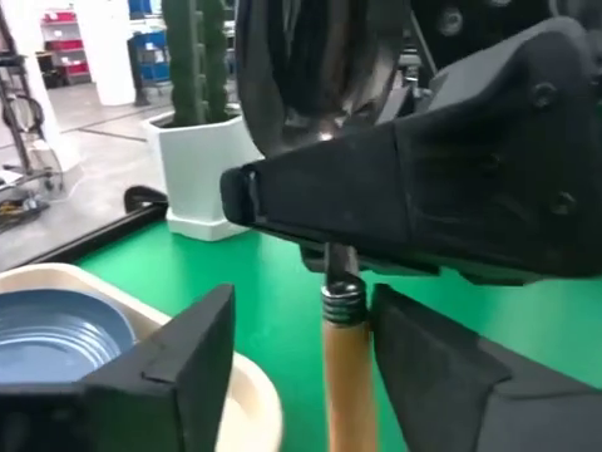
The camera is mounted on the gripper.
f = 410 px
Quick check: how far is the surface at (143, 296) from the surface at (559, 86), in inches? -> 15.5 in
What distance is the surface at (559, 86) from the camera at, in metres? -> 0.087 m
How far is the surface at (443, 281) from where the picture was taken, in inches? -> 17.2 in
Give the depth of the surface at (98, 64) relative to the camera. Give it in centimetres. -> 427.2 cm
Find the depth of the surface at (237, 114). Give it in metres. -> 0.481 m
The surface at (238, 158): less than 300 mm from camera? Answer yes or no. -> No
